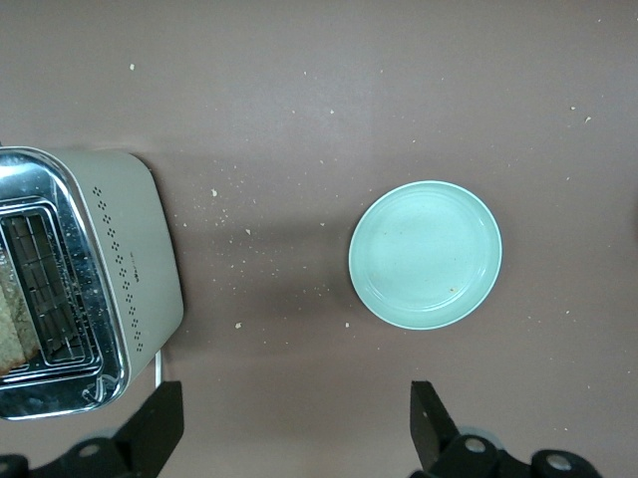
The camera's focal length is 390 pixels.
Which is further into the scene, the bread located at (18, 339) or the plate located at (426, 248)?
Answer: The plate is more distant.
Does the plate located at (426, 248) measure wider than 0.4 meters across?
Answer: No.
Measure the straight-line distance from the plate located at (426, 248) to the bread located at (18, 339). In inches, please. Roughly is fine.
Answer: They're about 18 inches apart.
